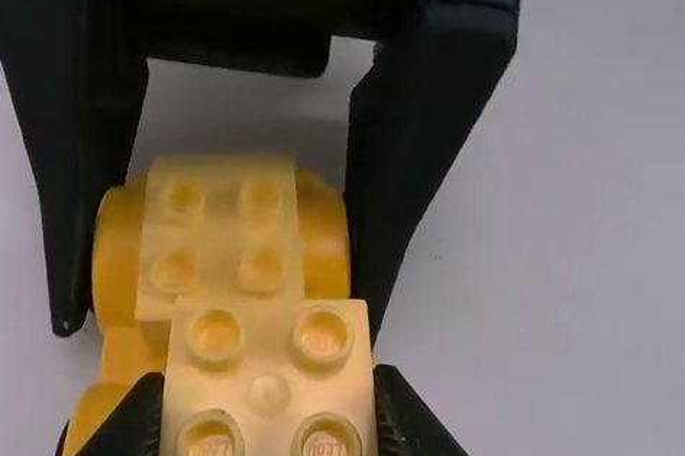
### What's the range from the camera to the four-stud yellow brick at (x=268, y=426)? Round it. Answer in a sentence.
The camera is separated from the four-stud yellow brick at (x=268, y=426) by 3 inches.

